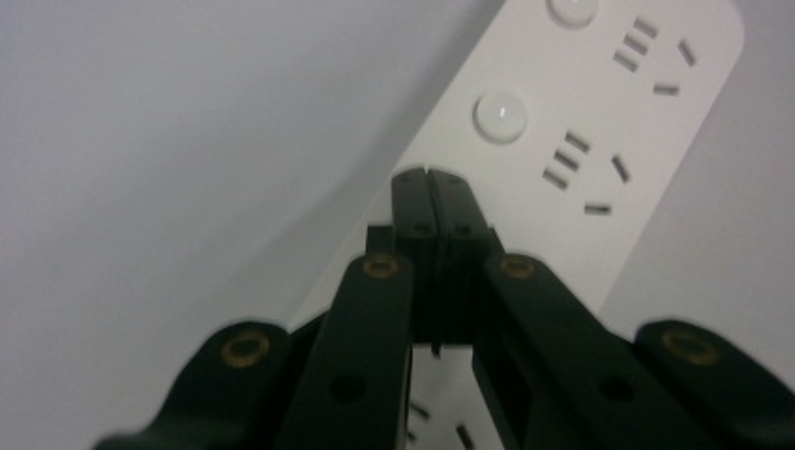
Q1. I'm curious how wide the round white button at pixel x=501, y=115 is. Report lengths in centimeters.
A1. 1.5 centimeters

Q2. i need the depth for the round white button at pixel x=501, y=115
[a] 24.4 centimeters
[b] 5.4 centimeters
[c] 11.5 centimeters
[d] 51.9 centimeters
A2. c

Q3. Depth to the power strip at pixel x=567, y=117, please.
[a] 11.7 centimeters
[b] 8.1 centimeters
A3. a

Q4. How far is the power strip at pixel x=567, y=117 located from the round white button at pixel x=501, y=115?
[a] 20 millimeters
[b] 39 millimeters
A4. a

